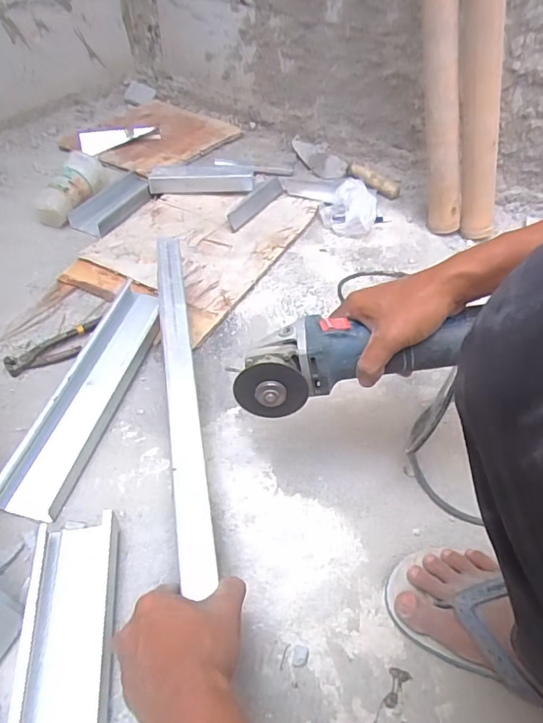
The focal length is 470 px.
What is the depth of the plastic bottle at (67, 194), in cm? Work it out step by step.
Opposite edges: (97, 158), (46, 225)
Physical size ≈ 17.1 cm
Size in the image = √((97 − 46)² + (225 − 158)²) = 84 px
Depth = focal length × physical size / size in the image = 470 × 17.1 / 84 = 95.7 cm
